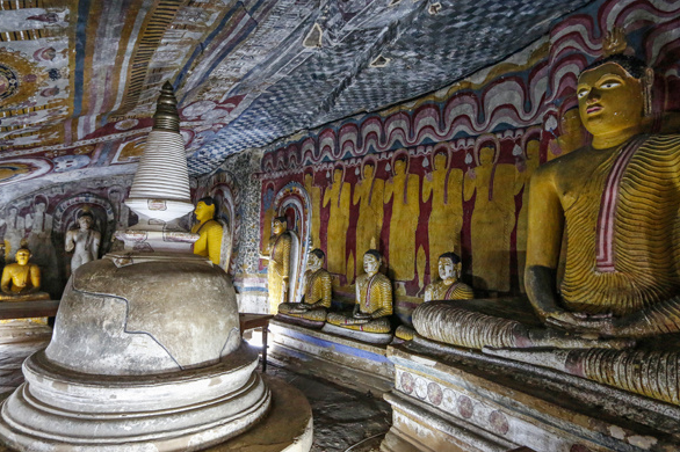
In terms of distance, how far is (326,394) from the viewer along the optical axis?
14.5ft

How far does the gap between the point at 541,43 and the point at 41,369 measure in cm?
478

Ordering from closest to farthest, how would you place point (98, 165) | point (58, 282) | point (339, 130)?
point (339, 130), point (98, 165), point (58, 282)

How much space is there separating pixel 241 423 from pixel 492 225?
2969 millimetres

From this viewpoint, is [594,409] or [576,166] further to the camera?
[576,166]

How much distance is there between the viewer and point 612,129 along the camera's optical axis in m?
2.72

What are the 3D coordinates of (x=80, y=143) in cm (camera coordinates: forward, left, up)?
(587, 369, 119)

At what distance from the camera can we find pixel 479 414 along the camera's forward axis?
2.46 meters

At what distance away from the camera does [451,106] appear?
15.6ft

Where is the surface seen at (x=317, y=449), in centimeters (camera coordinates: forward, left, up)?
(317, 17, -167)

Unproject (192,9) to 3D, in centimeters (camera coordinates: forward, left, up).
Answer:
(304, 110, 161)

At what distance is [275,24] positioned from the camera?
347cm

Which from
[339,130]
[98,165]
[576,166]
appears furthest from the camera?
[98,165]

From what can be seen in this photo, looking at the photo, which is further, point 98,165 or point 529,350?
point 98,165

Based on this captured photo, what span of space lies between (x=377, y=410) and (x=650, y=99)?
3.30 m

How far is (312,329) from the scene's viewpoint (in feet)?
17.9

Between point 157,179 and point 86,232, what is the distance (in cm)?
788

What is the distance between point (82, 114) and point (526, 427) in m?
5.06

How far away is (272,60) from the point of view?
4.16 metres

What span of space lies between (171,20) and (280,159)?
4524 millimetres

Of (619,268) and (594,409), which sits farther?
(619,268)

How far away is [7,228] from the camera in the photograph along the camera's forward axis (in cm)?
963

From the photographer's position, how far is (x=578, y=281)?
2720mm
